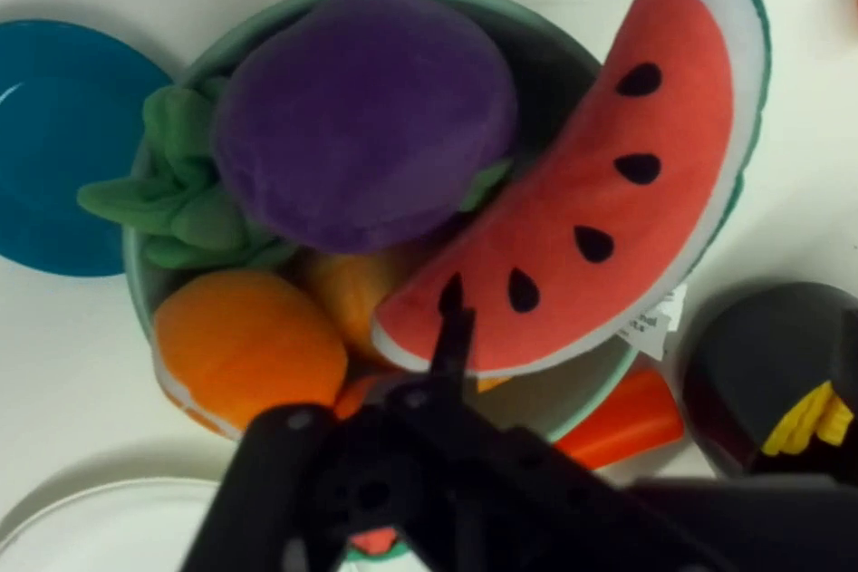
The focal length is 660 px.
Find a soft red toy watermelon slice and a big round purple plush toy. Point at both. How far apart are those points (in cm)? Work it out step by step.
Soft red toy watermelon slice: pixel (612, 199), depth ~ 15.7 cm
Big round purple plush toy: pixel (363, 118), depth ~ 15.1 cm
Difference in the image plane ~ 6.0 cm
Depth difference = 15.7 - 15.1 = 0.6 cm
Total distance = sqrt(difference in the image plane**2 + depth difference**2) = sqrt(6.0**2 + 0.6**2) = 6.0 cm
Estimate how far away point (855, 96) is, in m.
0.311
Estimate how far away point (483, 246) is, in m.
0.172
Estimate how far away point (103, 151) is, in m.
0.258
